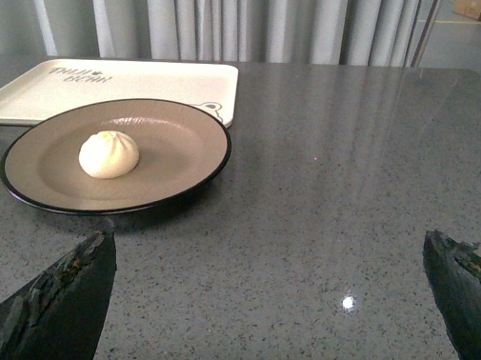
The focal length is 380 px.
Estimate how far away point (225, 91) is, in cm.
64.2
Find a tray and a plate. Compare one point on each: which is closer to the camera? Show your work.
Tray: at (57, 87), depth ≈ 65.8 cm
Plate: at (183, 142), depth ≈ 43.4 cm
Compare the depths: 43.4 < 65.8
Answer: plate
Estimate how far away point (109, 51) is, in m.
0.80
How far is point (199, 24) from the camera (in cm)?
77.5
